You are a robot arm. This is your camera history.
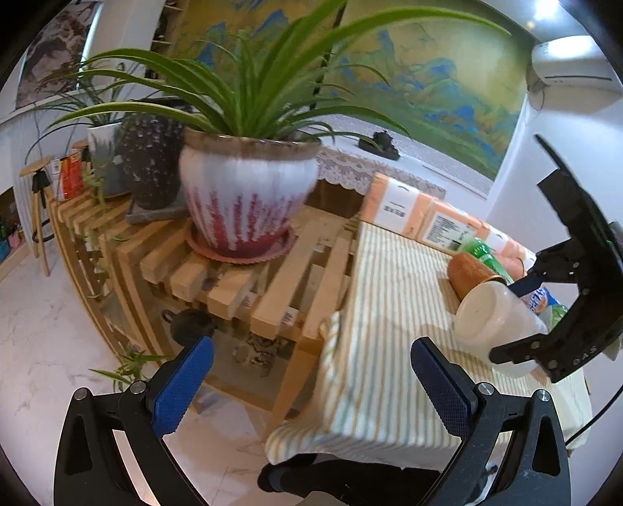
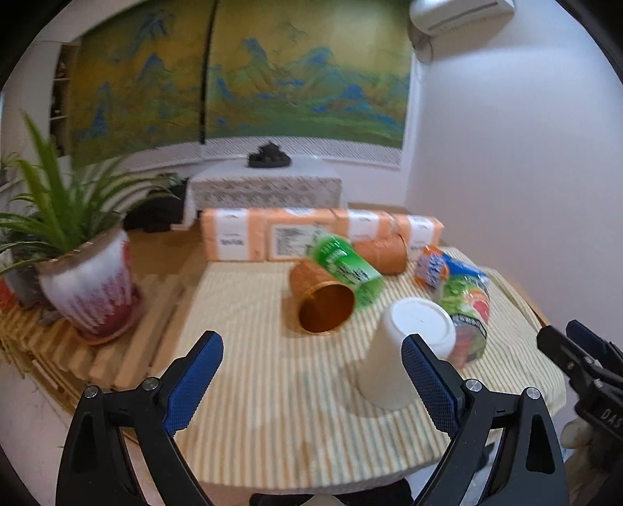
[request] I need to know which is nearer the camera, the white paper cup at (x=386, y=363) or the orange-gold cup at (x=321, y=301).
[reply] white paper cup
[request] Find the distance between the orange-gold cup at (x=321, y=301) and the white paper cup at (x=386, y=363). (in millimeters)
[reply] 141
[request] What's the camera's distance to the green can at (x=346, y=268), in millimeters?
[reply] 320
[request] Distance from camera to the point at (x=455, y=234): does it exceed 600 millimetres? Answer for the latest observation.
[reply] Yes.
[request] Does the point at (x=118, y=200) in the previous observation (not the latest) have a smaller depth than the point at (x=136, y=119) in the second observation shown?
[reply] Yes.
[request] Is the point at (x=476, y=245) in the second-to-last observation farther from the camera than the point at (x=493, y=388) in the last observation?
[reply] Yes.
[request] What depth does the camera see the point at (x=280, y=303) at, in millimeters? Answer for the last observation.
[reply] 332
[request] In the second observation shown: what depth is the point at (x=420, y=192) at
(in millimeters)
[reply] 1616
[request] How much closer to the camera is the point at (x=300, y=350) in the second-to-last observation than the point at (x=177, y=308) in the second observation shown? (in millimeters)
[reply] 91
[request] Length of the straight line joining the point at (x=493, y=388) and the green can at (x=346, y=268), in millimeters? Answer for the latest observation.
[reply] 262
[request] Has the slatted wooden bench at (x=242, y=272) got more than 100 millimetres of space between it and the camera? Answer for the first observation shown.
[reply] Yes.
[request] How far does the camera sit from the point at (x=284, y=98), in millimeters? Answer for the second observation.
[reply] 1366
